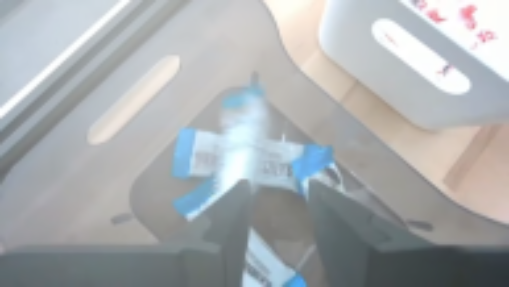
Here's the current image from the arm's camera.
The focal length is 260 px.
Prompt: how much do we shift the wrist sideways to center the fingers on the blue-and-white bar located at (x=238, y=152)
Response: It comes to 0.9 in to the left.

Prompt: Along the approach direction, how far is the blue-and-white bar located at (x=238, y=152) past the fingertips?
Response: About 2.2 in, forward only.

